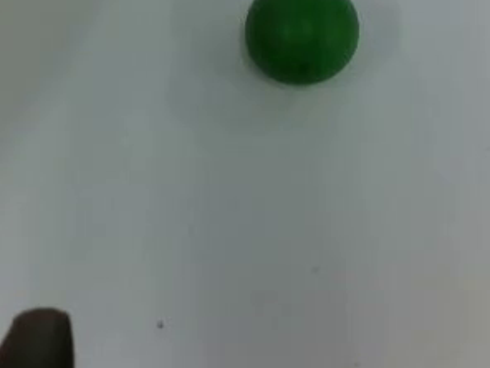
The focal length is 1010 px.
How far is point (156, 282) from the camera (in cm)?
38.2
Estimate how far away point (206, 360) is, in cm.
37.0
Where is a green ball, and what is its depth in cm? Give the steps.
Pixel: (302, 29)
Edge pixels: (244, 30), (360, 30)
Size in pixels = 360 - 244 = 116 px
Actual size ≈ 4.5 cm
Distance from the camera = focal length * actual size / size in pixels = 1010 * 4.5 / 116 = 39.2 cm
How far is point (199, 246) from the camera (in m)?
0.39
